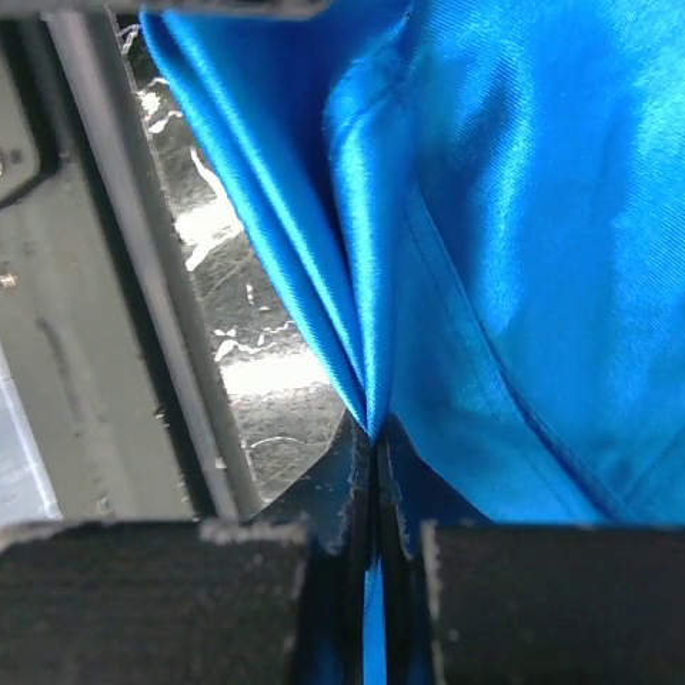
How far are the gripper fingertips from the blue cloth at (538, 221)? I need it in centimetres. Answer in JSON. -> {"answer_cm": 6.5}
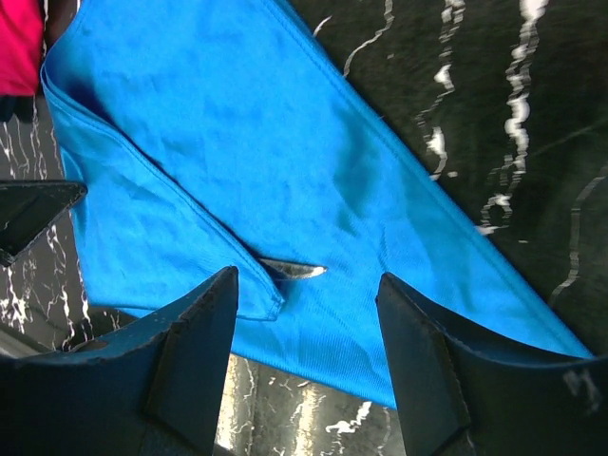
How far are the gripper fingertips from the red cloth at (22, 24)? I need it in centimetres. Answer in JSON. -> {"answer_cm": 34.7}
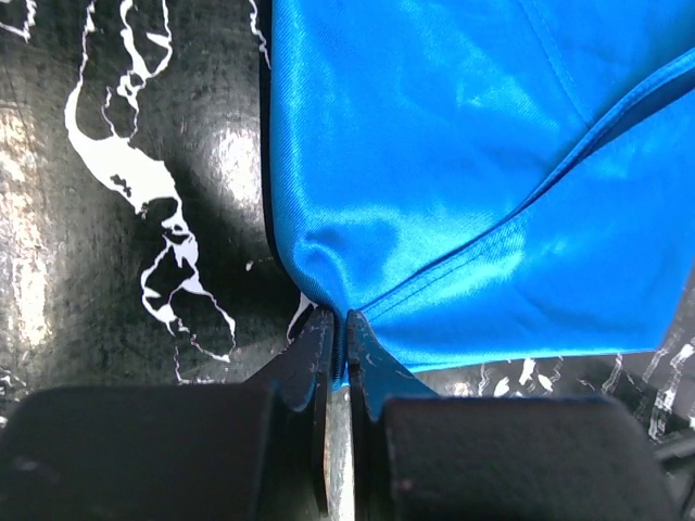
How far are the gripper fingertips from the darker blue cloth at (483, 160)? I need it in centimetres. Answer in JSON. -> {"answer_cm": 8.0}
